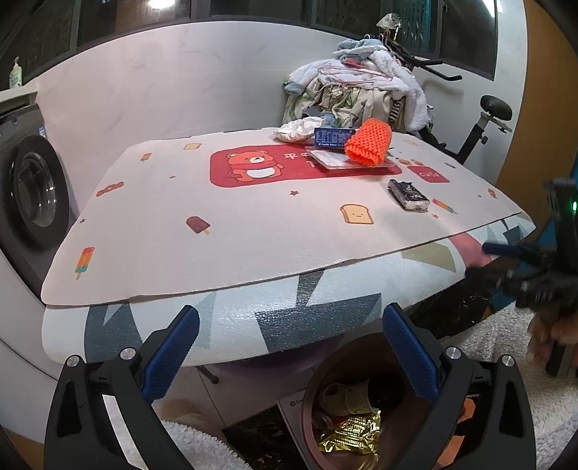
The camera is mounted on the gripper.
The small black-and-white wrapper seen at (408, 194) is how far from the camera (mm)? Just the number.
315
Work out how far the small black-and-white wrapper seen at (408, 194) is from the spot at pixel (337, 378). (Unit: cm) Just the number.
39.0
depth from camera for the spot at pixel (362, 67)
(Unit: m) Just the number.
0.926
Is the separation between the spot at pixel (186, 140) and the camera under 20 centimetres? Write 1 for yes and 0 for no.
0
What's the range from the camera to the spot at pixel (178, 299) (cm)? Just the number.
18.3
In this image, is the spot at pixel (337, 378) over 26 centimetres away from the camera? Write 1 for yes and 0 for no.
1
